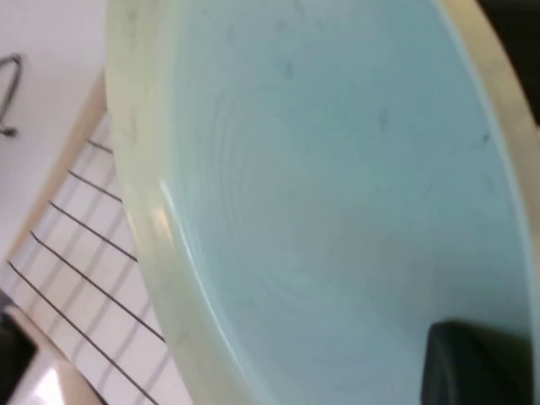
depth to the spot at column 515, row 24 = 0.37 m.
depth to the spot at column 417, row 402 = 0.14 m.
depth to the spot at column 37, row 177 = 0.67 m.
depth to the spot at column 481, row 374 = 0.09 m.
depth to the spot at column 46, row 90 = 0.72 m.
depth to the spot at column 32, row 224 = 0.64 m.
